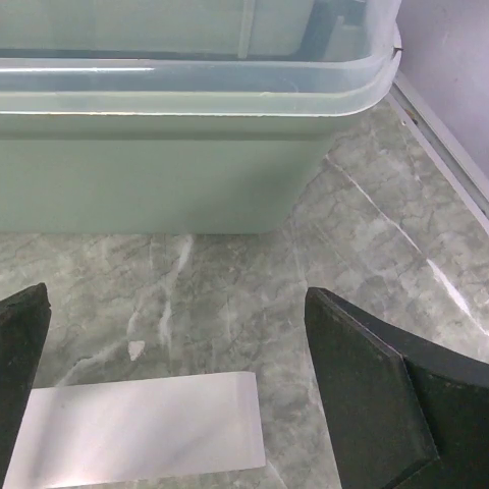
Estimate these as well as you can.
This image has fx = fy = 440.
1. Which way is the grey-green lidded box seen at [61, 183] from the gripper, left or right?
Left.
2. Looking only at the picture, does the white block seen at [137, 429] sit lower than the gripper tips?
Yes.
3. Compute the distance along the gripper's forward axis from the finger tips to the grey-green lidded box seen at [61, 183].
0.050 metres.
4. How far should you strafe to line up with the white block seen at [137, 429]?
Left: 0.013 metres.
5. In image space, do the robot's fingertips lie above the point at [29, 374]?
Yes.
